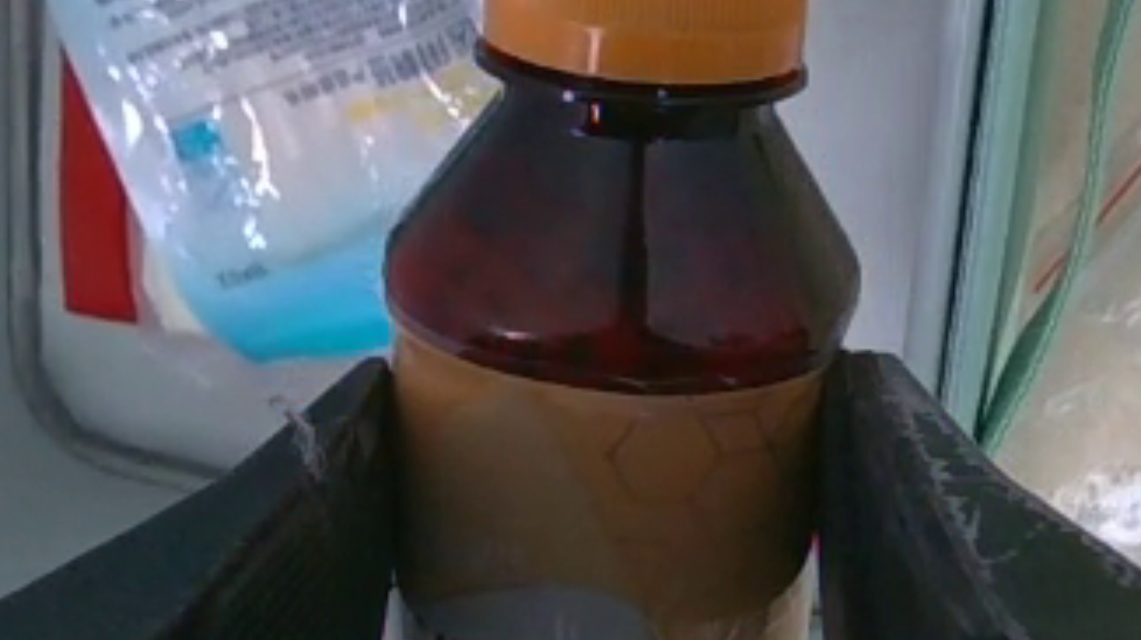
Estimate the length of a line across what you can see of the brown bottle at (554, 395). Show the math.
Real size ≈ 3.6 cm
Endpoints: (401, 393), (818, 401)
Apparent size = √((818 − 401)² + (401 − 393)²) = 417 px
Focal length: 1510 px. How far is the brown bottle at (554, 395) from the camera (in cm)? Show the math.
Distance from the camera = focal length × real size / apparent size = 1510 × 3.6 / 417 = 13.0 cm
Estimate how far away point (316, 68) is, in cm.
27.0
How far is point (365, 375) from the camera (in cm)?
13.8
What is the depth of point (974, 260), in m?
0.202
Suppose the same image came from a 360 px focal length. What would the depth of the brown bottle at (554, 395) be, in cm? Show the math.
Distance from the camera = focal length × real size / apparent size = 360 × 3.6 / 417 = 3.1 cm
